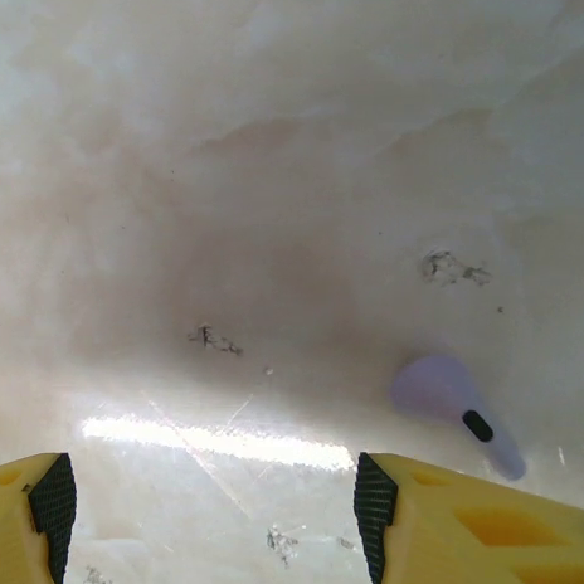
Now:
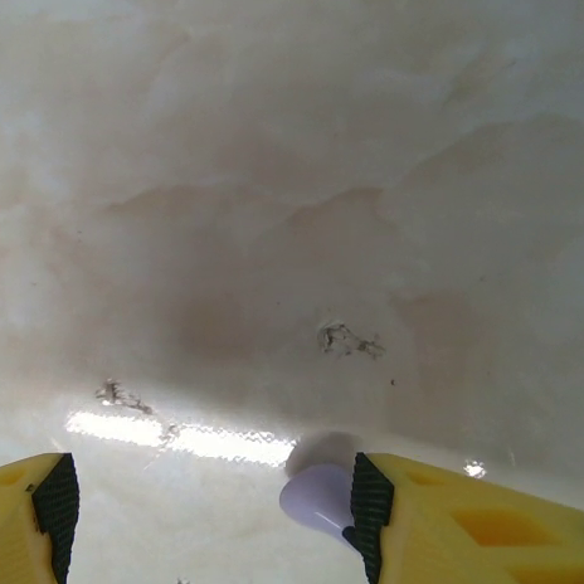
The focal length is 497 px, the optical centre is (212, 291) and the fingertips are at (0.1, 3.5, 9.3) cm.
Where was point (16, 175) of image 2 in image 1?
[108, 118]
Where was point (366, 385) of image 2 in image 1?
[472, 314]
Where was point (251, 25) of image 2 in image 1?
out of view
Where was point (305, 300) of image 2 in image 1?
[407, 228]
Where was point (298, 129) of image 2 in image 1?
[402, 53]
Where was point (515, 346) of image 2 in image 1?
out of view
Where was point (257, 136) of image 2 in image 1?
[359, 64]
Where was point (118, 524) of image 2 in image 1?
[207, 475]
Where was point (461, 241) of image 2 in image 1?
[574, 158]
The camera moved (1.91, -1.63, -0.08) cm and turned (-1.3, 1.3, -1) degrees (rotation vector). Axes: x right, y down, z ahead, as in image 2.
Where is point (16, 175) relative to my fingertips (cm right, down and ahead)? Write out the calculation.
Same point in image 1: (108, 118)
Lens distortion: small
Without the rotation = (108, 118) rotated by (1.3, -1.3, 1) degrees = (98, 102)
Shift in x = 98 - 16 = 82 px
Pixels from centre = 98 - 212 = -114 px
Depth = (focal length · move right - pixels from centre · move ahead) / shift = (497 · 1.91 - (-114) · (-0.08)) / 82 = (949.27 - 9.12) / 82 = 940.15 / 82 = 11.5 cm
Right of the camera = (x - centre x) · depth / focal length = (16 - 212) · 11.5 / 497 = -4.5 cm
Down from the camera = (y - centre y) · depth / focal length = (175 - 291) · 11.5 / 497 = -2.7 cm
From the fingertips = (right, down, depth) - fingertips = (-4.5, -2.7, 11.5) - (0.1, 3.5, 9.3) = (-4.6, -6.2, 2.2) cm
Would closing now pinch that exact spot? no
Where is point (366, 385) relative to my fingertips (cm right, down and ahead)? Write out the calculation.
Same point in image 1: (472, 314)
Lens distortion: small
Without the rotation = (472, 314) rotated by (1.3, -1.3, 1) degrees = (457, 307)
Shift in x = 457 - 366 = 91 px
Pixels from centre = 457 - 212 = 245 px
Depth = (focal length · move right - pixels from centre · move ahead) / shift = (497 · 1.91 - 245 · (-0.08)) / 91 = (949.27 - (-19.6)) / 91 = 968.87 / 91 = 10.6 cm
Right of the camera = (x - centre x) · depth / focal length = (366 - 212) · 10.6 / 497 = 3.3 cm
Down from the camera = (y - centre y) · depth / focal length = (385 - 291) · 10.6 / 497 = 2.0 cm
From the fingertips = (right, down, depth) - fingertips = (3.3, 2.0, 10.6) - (0.1, 3.5, 9.3) = (3.2, -1.5, 1.3) cm
Would closing now pinch that exact spot? no
